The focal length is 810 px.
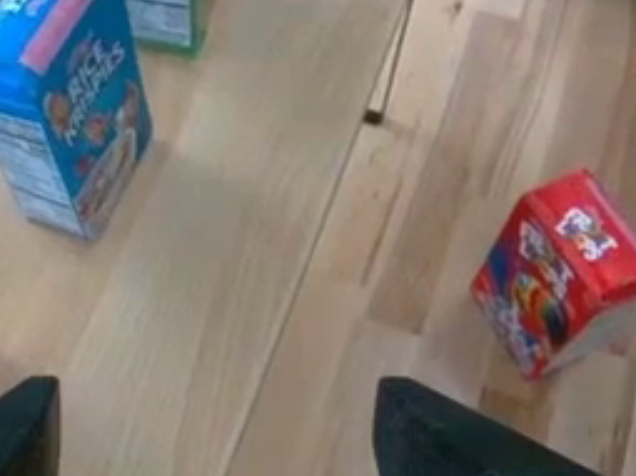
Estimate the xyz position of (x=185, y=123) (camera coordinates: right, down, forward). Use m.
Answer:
(-0.073, -0.063, 0.441)

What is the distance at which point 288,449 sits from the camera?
0.508 meters

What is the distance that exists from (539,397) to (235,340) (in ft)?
0.786

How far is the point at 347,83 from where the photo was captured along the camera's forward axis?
46.2 cm

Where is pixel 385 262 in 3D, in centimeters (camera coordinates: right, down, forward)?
(4.3, 1.8, 57.6)

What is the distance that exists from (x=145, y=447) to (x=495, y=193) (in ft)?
1.140

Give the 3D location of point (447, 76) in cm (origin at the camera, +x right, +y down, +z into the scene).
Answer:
(9.5, -12.4, 66.0)

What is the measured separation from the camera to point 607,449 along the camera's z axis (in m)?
0.526

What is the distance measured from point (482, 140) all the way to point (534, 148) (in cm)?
3.7

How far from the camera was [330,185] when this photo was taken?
42.9 cm

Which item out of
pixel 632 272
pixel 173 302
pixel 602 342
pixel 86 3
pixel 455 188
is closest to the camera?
pixel 86 3

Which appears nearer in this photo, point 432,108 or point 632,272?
point 632,272

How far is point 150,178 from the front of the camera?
1.386 feet

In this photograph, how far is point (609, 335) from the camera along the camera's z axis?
0.516 meters

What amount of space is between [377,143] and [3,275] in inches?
12.65

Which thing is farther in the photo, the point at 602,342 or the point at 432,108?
the point at 432,108

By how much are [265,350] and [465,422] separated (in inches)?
11.53

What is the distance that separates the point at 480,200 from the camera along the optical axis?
607 mm

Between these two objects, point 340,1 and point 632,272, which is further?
point 340,1

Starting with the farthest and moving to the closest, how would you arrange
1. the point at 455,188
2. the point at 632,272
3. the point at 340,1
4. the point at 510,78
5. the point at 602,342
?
1. the point at 510,78
2. the point at 455,188
3. the point at 602,342
4. the point at 340,1
5. the point at 632,272

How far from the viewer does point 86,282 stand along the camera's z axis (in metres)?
0.390

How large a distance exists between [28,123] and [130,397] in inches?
5.30

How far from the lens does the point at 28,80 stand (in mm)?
299
